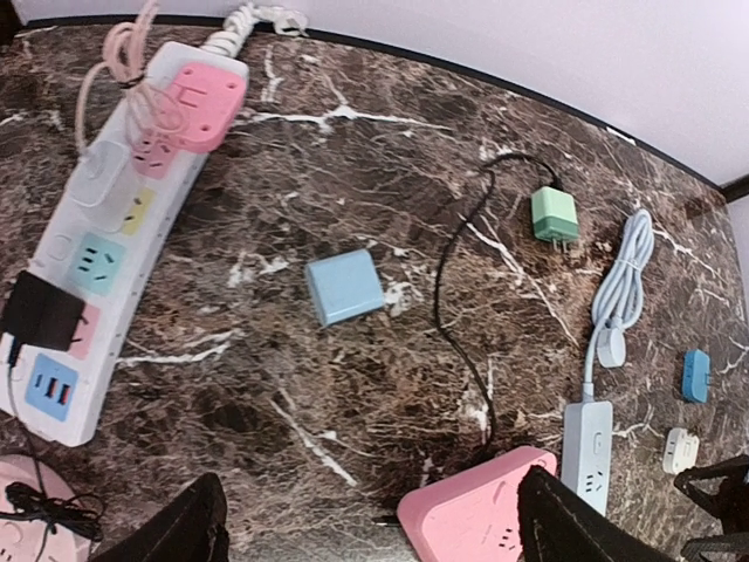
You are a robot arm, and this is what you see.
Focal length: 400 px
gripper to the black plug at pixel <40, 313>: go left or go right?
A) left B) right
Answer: A) left
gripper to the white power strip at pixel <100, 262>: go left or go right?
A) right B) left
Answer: B) left
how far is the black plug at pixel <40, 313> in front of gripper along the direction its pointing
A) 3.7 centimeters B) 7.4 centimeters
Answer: B) 7.4 centimeters
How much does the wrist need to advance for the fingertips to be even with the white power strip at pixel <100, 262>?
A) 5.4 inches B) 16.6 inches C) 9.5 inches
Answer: A) 5.4 inches
